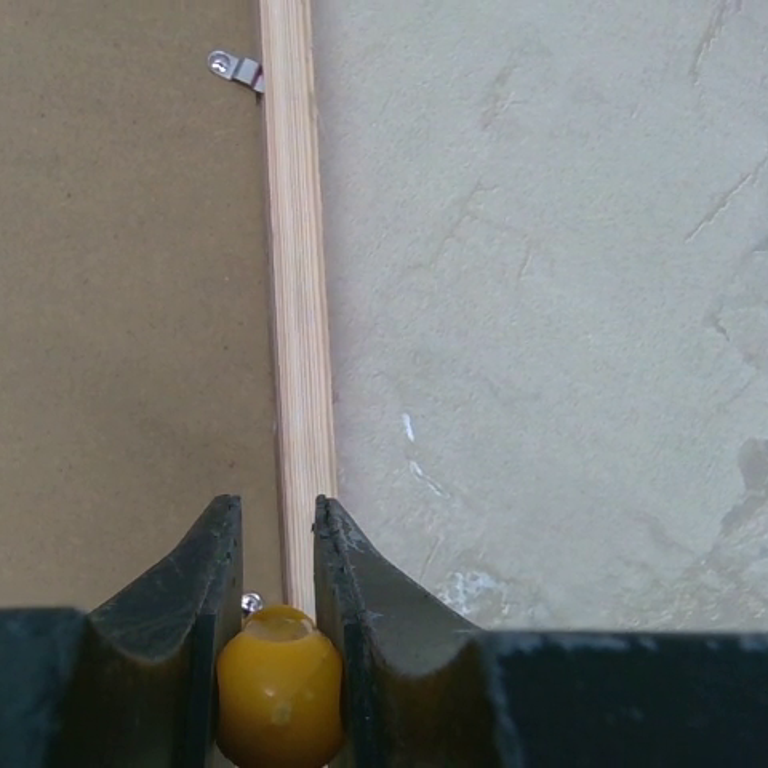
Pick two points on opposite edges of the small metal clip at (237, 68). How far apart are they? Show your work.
Real size ≈ 1.9 cm
Edges: (208, 56), (263, 79)
Size in pixels = √((263 - 208)² + (79 - 56)²) = 60 px
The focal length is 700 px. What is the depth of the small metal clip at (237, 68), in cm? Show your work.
Depth = focal length × real size / size in pixels = 700 × 1.9 / 60 = 22.2 cm
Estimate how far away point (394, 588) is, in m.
0.093
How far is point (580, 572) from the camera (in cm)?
23.4
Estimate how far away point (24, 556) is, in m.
0.203
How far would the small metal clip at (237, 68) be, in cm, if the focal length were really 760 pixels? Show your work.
Depth = focal length × real size / size in pixels = 760 × 1.9 / 60 = 24.1 cm
